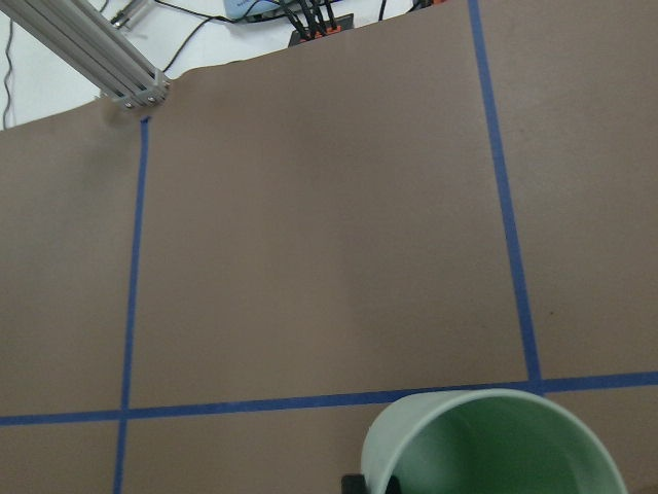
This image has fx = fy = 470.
Prompt: Does the point at (450, 187) sit beyond the 60 cm mark from the camera? (yes/no)
Response: no

Prompt: Give me the depth of the point at (348, 397). Answer in centimetres. No need to be exact. Leave out the unit.
Response: 42

Prompt: Estimate depth: the point at (61, 412). Answer in centimetres. No need to be exact. Leave out the unit.
Response: 51

Prompt: What is the distance between the point at (61, 412) and the point at (450, 187), measured point to point? Answer in centimetres. No need to be exact. Leave out the unit.
Response: 47

Prompt: Depth of the point at (439, 359) from the viewer? Answer in centimetres. No need to be exact. Leave out the unit.
Response: 41

